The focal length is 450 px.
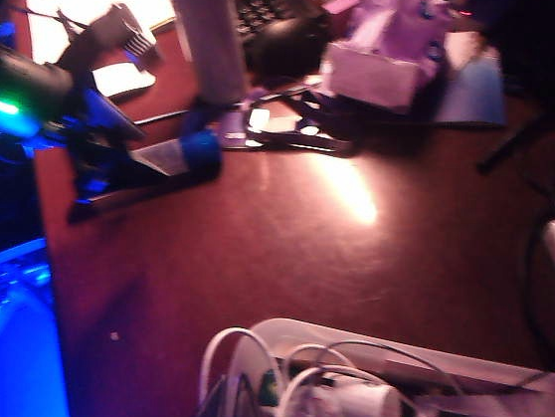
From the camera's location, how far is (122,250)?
45.9cm

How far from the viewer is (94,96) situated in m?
0.403

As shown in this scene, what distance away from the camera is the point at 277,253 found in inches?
17.23

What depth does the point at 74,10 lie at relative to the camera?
734mm

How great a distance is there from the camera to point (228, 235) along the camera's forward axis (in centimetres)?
45.5

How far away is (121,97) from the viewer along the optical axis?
60.3 centimetres

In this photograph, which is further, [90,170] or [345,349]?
[90,170]

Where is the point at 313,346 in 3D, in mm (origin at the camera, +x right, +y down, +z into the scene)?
(24, 91, 299)

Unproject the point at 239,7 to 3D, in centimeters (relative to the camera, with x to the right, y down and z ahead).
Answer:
(-5.5, -29.0, 65.4)

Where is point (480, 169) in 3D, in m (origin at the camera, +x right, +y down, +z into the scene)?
(0.211, -0.040, 0.472)

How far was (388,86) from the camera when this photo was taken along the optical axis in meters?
0.484

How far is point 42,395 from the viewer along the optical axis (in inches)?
45.04

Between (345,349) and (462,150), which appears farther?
(462,150)

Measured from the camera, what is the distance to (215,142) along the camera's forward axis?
491 mm

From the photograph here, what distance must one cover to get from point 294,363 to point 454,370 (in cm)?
10.2

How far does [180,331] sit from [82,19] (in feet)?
1.834

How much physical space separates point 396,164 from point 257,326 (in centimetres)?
26.1

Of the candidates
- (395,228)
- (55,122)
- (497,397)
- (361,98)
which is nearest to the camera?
(497,397)

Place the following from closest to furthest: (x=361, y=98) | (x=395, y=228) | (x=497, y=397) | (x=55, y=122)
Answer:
(x=497, y=397), (x=55, y=122), (x=395, y=228), (x=361, y=98)

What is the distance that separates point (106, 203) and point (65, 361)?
0.172 meters

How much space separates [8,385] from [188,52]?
1081mm

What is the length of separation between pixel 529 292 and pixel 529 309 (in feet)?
0.053
